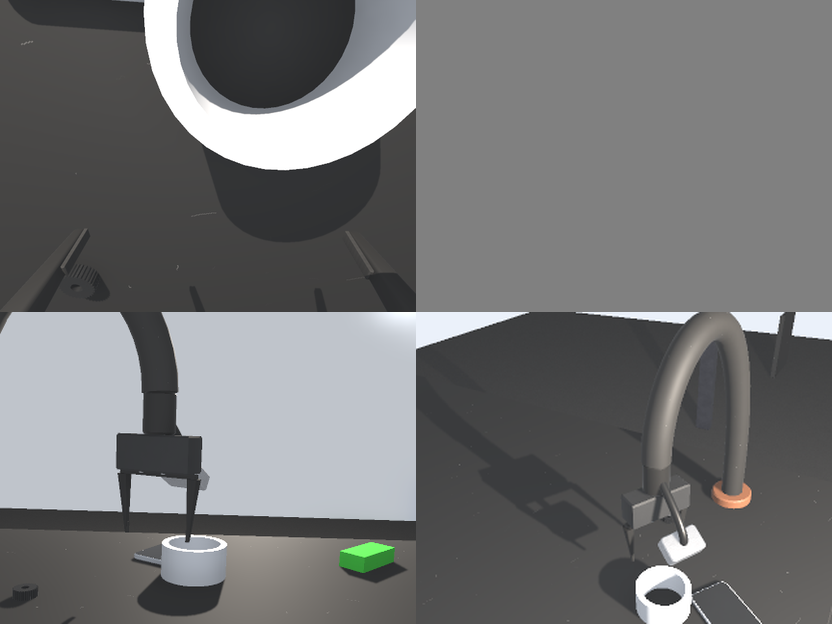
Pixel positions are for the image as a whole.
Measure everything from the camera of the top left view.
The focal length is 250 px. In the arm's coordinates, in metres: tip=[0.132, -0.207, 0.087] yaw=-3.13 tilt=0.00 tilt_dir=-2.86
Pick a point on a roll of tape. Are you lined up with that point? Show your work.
Roll of tape: pixel (307, 121)
Where the gripper would land: (214, 149)
Offset right in the picture ~ 0.041 m
Offset up in the picture ~ 0.029 m
Picture right, in the arm's axes = (cos(yaw), sin(yaw)) = (cos(-3.13), sin(-3.13)) = (-1.000, -0.012)
Picture up, in the arm's axes = (-sin(yaw), cos(yaw)) = (0.012, -1.000)
Move = offset right * picture right + offset up * picture up = 0.041 * (-1.000, -0.012) + 0.029 * (0.012, -1.000) = (-0.041, -0.029) m
Goal = tip + move = (0.132, -0.207) + (-0.041, -0.029) = (0.091, -0.236) m
Distance to move = sqrt((-0.041)**2 + (-0.029)**2) = 0.050 m
Lined up (within 0.02 m)? 0.050 >= 0.02, so no
